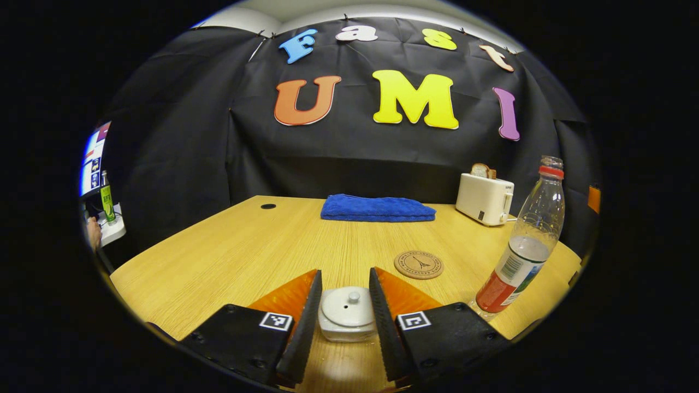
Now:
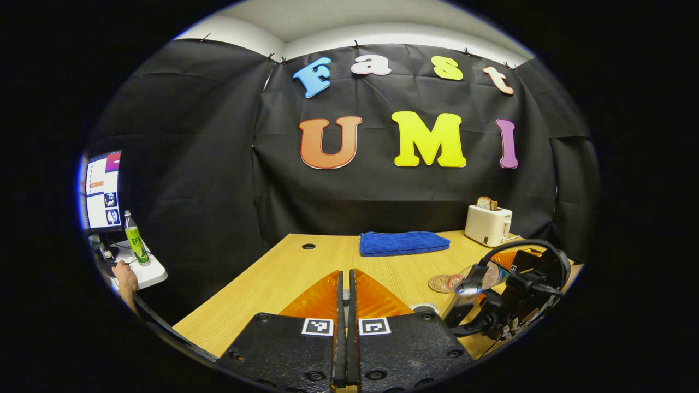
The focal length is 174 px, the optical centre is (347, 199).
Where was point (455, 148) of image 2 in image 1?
[445, 108]
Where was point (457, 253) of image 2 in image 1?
[445, 228]
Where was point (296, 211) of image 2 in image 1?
[267, 172]
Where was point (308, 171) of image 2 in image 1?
[280, 128]
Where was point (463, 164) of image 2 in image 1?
[454, 125]
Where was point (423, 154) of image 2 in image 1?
[407, 111]
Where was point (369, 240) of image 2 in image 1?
[335, 202]
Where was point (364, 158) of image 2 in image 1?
[340, 114]
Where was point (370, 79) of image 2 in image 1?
[354, 44]
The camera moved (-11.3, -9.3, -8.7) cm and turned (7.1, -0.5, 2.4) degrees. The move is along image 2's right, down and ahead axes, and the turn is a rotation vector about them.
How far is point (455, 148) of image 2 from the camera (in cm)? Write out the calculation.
In image 1: (445, 108)
Lens distortion: too large to triangulate
Depth by eye ≈ 64.6 cm
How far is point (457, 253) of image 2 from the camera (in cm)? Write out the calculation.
In image 1: (445, 228)
Lens distortion: too large to triangulate
Depth by eye ≈ 49.7 cm
